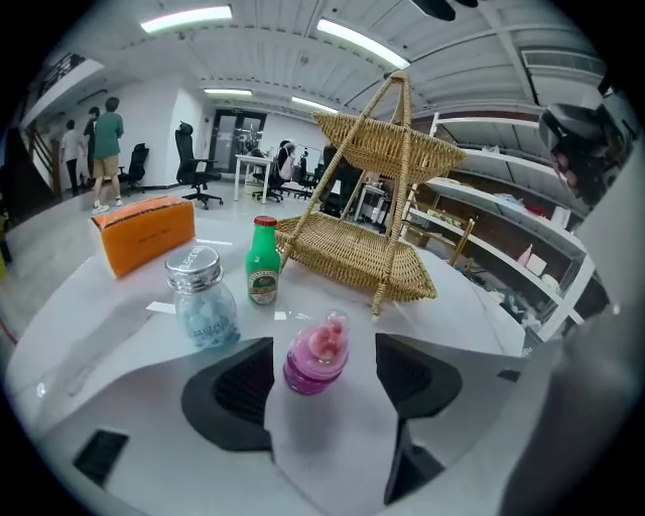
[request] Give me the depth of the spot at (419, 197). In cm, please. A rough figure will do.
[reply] 222 centimetres.
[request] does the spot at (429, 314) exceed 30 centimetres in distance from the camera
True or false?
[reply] False.
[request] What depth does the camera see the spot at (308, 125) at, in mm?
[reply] 4059 millimetres.
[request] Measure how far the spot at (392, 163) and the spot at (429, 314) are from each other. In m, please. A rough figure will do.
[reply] 0.24 metres.
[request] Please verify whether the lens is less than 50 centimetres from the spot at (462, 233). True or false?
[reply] False.
